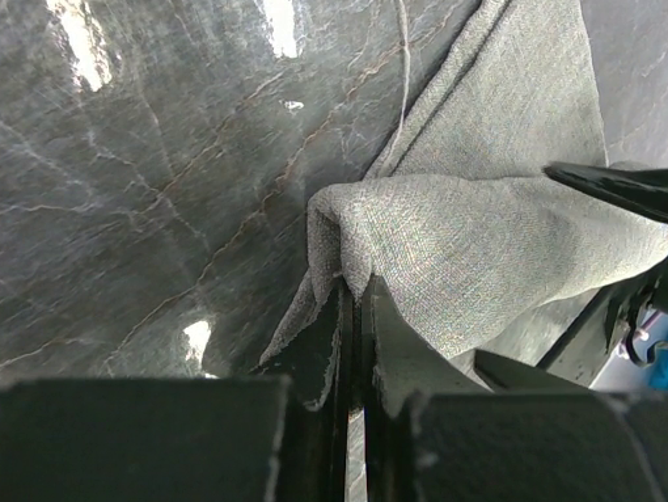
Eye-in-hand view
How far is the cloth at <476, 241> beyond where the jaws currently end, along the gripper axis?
0.024 metres
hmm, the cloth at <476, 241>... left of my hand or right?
right
